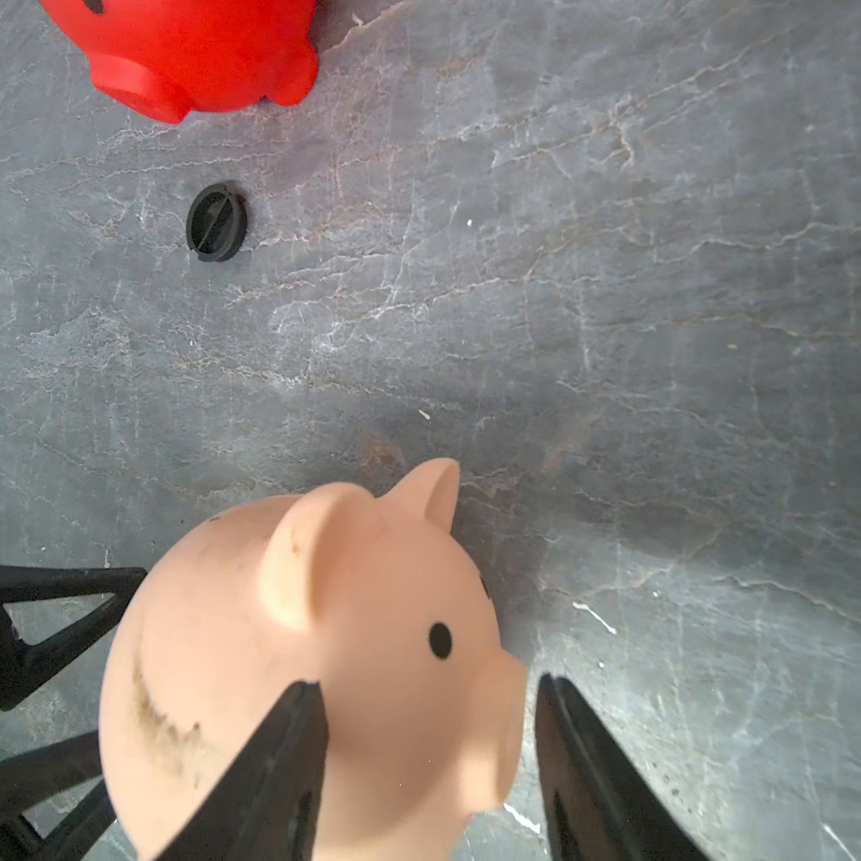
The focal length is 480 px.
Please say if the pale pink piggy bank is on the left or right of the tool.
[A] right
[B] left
[B]
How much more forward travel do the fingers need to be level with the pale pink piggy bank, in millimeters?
13 mm.
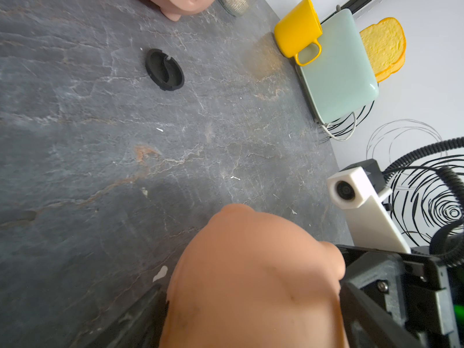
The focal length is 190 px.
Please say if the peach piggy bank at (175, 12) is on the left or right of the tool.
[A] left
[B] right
[A]
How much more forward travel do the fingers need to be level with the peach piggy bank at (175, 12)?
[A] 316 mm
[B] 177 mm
[B]
